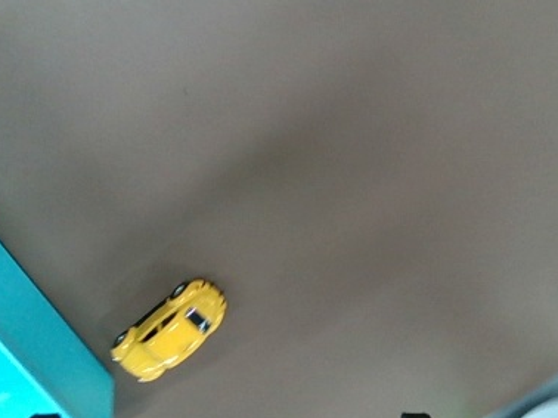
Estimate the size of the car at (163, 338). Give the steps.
Actual span ≈ 10.6 cm
Opposite edges: (125, 370), (220, 291)
Apparent span = √((220 - 125)² + (370 - 291)²) = 124 px
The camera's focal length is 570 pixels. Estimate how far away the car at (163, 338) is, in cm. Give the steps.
Distance = focal length × actual span / apparent span = 570 × 10.6 / 124 = 48.7 cm
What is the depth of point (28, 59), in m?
0.41
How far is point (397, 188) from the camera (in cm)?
48.4
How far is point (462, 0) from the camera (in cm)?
43.5
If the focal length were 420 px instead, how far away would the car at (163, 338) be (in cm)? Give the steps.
Distance = focal length × actual span / apparent span = 420 × 10.6 / 124 = 35.9 cm
